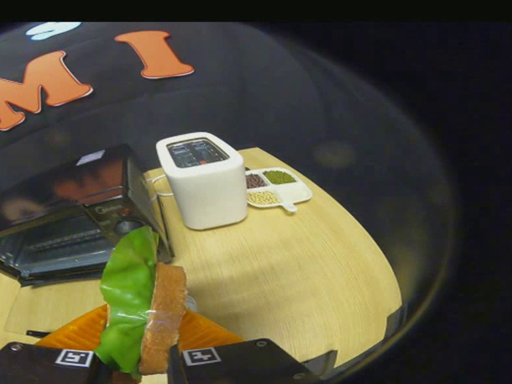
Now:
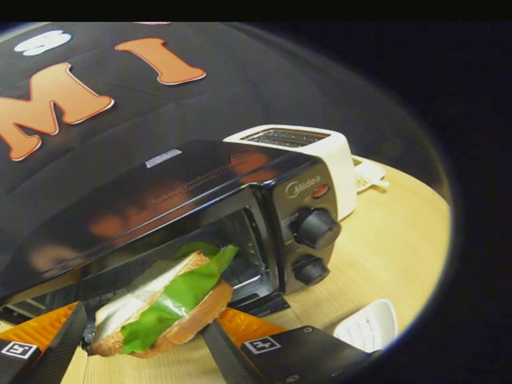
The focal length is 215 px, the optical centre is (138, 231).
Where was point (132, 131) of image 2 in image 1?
[102, 116]
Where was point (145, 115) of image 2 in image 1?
[115, 104]
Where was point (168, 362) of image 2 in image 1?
[72, 299]
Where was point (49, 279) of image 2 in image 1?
[5, 238]
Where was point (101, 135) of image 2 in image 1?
[75, 117]
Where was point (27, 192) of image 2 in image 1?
[9, 154]
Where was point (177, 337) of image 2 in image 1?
moved
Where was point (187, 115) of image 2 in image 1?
[153, 108]
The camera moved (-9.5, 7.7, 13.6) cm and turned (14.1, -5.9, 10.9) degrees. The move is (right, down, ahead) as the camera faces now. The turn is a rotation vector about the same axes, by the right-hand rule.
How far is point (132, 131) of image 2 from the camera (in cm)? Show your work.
Match in image 1: (102, 116)
Lens distortion: too large to triangulate
Estimated depth ≈ 52.2 cm
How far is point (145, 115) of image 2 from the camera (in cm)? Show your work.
Match in image 1: (115, 104)
Lens distortion: too large to triangulate
Estimated depth ≈ 49.3 cm
